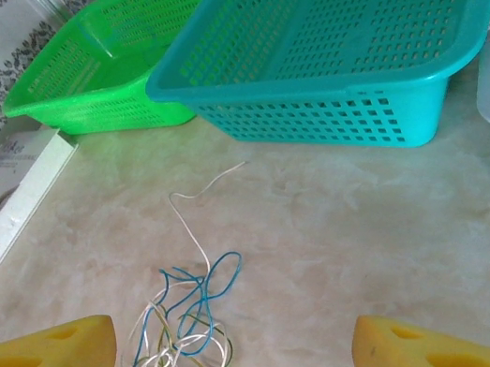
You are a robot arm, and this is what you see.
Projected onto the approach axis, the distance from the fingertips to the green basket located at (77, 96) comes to 36.5 cm.
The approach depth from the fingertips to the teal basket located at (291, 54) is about 39.1 cm.
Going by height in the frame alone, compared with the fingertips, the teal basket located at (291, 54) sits higher.
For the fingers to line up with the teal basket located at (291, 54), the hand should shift 7.1 cm right.
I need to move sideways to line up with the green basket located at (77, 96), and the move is 17.9 cm left.
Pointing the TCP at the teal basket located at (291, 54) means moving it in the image up.
